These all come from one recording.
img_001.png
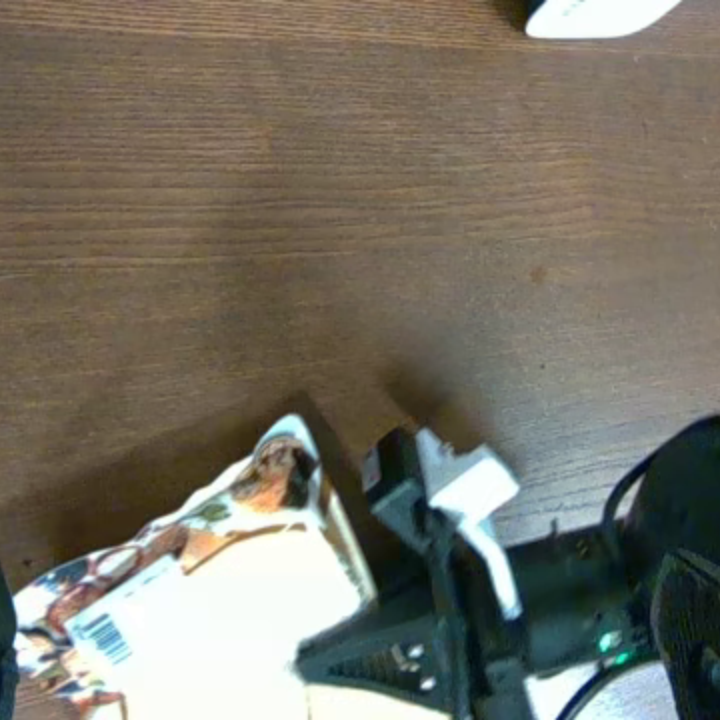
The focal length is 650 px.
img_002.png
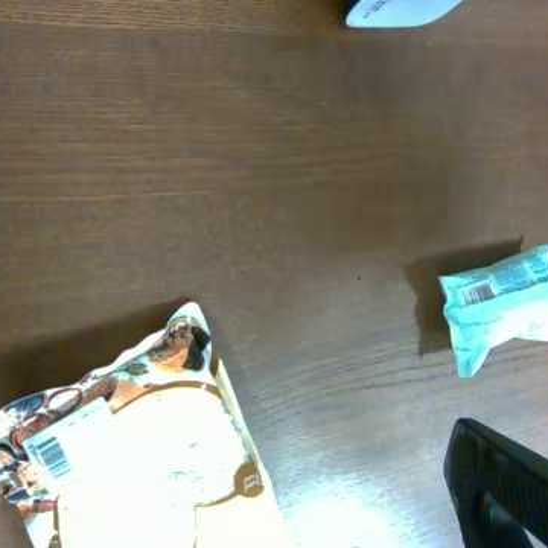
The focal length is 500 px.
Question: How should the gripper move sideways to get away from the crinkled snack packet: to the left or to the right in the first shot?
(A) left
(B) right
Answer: (B) right

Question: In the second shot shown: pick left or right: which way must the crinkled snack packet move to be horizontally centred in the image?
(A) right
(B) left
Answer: (A) right

